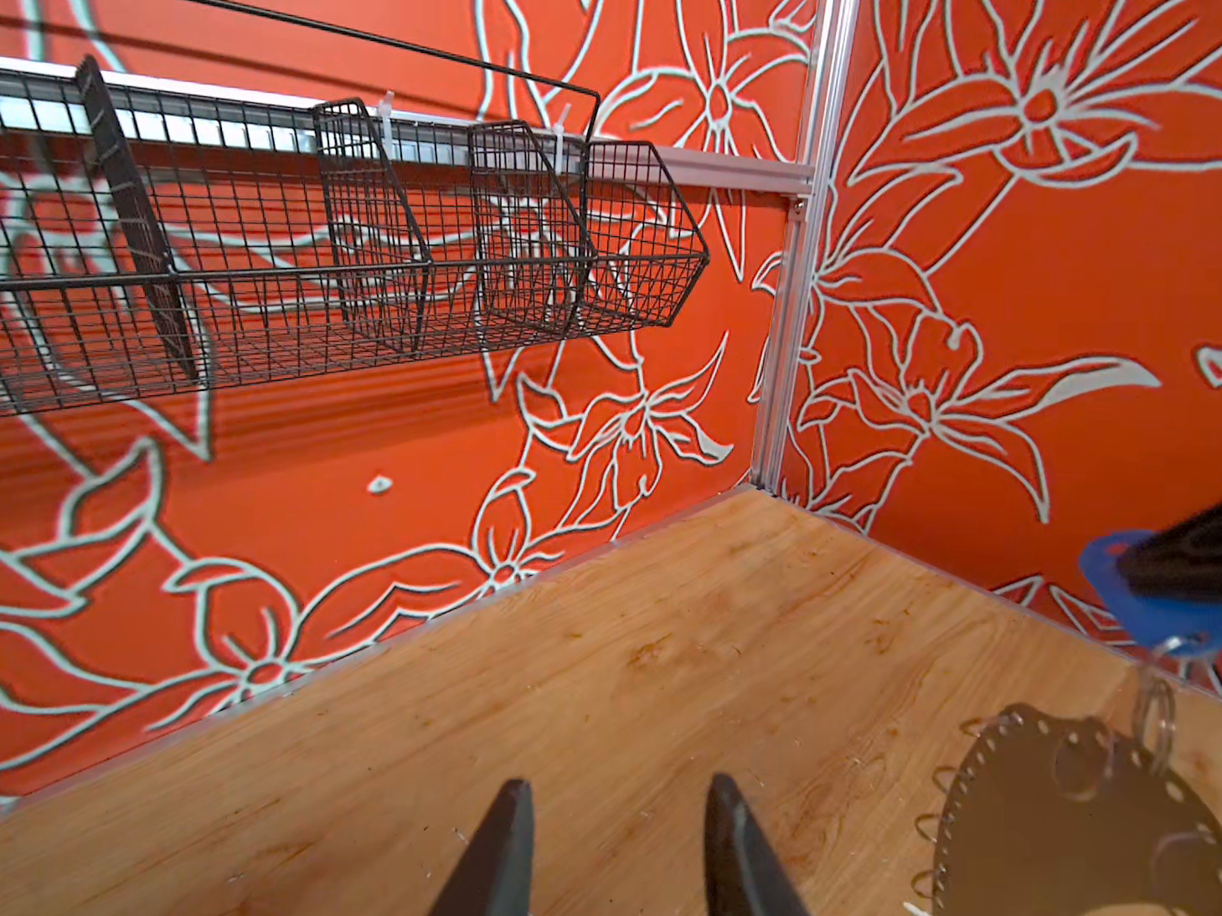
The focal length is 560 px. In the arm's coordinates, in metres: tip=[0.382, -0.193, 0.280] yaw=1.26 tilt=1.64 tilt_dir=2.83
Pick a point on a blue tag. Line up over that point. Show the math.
Blue tag: pixel (1152, 619)
Going straight down, the gripper lands: below the image
Offset right in the image ≈ 0.142 m
Offset up in the image ≈ 0.053 m
Image right, in the arm's axes = (cos(yaw), sin(yaw)) = (cos(1.26), sin(1.26)) = (0.306, 0.952)
Image up, in the arm's axes = (-sin(yaw), cos(yaw)) = (-0.952, 0.306)
Move = offset right · image right + offset up · image up = 0.142 · (0.306, 0.952) + 0.053 · (-0.952, 0.306) = (-0.007, 0.151) m
Goal = tip + move = (0.382, -0.193) + (-0.007, 0.151) = (0.375, -0.042) m
Length of the move = √((-0.007)² + 0.151²) = 0.151 m
Lined up to begin with (within 0.02 m)? 0.151 ≥ 0.02, so no
